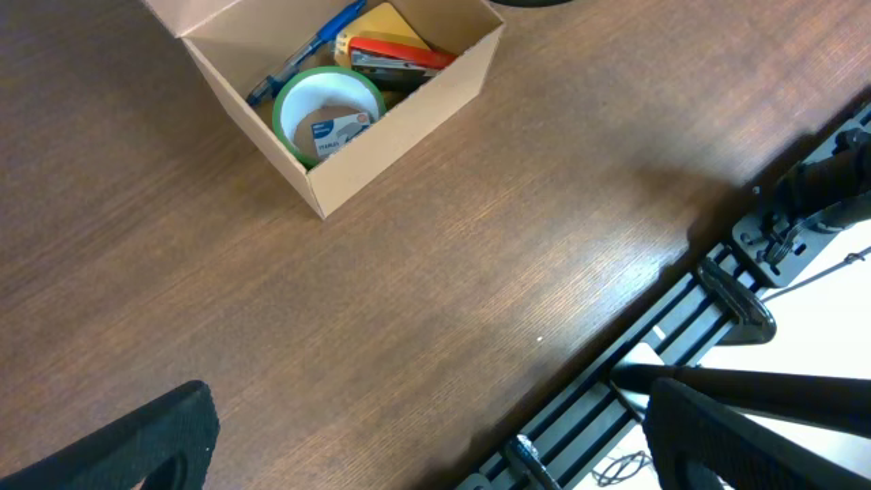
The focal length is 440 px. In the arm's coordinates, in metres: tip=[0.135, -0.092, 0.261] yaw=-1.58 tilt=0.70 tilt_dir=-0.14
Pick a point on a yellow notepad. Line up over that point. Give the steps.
Yellow notepad: at (383, 26)
Where the gripper would land: (397, 366)
Gap right in the image ≈ -0.024 m
Gap up in the image ≈ 0.307 m
Image right, in the arm's axes = (cos(yaw), sin(yaw)) = (cos(-1.58), sin(-1.58)) = (-0.009, -1.000)
Image up, in the arm's axes = (-sin(yaw), cos(yaw)) = (1.000, -0.009)
Move = gap right × image right + gap up × image up = -0.024 × (-0.009, -1.000) + 0.307 × (1.000, -0.009) = (0.307, 0.021) m
Target = tip + move = (0.135, -0.092) + (0.307, 0.021) = (0.442, -0.071) m
Length of the move = √(0.307² + 0.021²) = 0.308 m
Lined up already (within 0.02 m)? 0.308 ≥ 0.02, so no
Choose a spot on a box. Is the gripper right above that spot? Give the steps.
Box: at (240, 34)
Where the gripper would land: (397, 366)
Gap right in the image ≈ -0.128 m
Gap up in the image ≈ 0.243 m
Image right, in the arm's axes = (cos(yaw), sin(yaw)) = (cos(-1.58), sin(-1.58)) = (-0.009, -1.000)
Image up, in the arm's axes = (-sin(yaw), cos(yaw)) = (1.000, -0.009)
Move = gap right × image right + gap up × image up = -0.128 × (-0.009, -1.000) + 0.243 × (1.000, -0.009) = (0.244, 0.126) m
Target = tip + move = (0.135, -0.092) + (0.244, 0.126) = (0.379, 0.034) m
Length of the move = √(0.244² + 0.126²) = 0.275 m
Lined up (within 0.02 m)? 0.275 ≥ 0.02, so no
